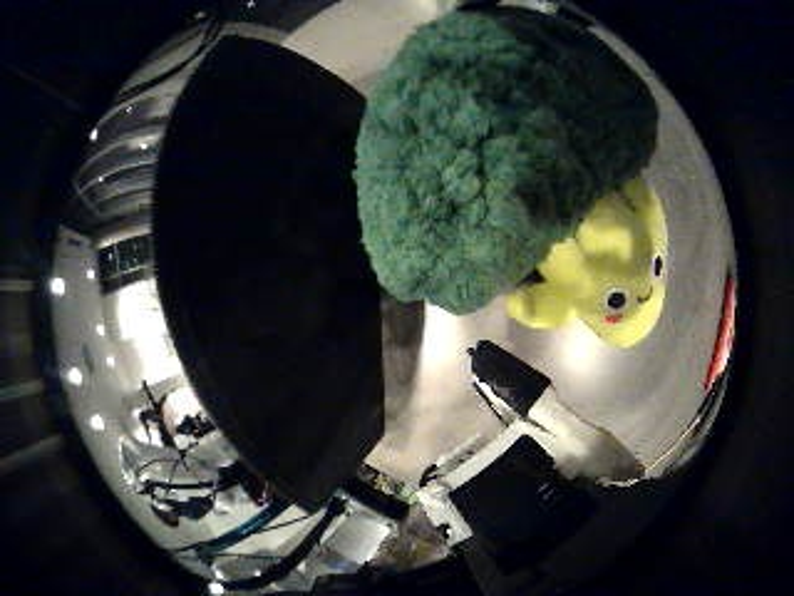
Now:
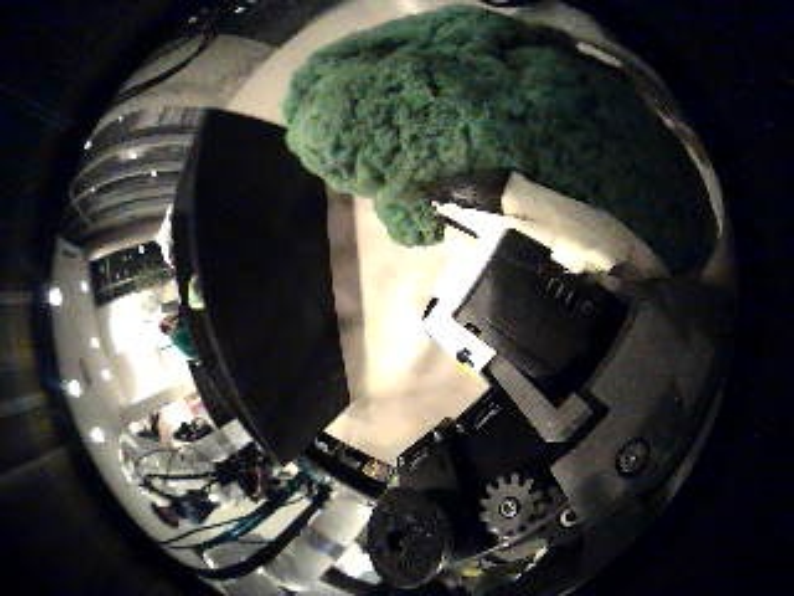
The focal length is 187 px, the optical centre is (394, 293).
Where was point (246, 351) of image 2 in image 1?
[266, 421]
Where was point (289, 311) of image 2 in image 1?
[326, 349]
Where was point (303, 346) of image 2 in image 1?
[344, 390]
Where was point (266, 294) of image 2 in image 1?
[293, 329]
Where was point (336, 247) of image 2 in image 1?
hidden
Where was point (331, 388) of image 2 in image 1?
[366, 427]
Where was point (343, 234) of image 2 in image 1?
hidden
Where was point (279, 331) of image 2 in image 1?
[312, 381]
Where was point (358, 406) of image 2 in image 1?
[394, 437]
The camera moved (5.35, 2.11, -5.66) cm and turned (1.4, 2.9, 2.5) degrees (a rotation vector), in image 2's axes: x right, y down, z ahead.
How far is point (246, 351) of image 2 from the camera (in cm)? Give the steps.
In image 1: (266, 421)
Lens distortion: too large to triangulate
Depth by eye: about 12.0 cm
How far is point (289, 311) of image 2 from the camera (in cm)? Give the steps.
In image 1: (326, 349)
Lens distortion: too large to triangulate
Depth by eye: about 16.0 cm
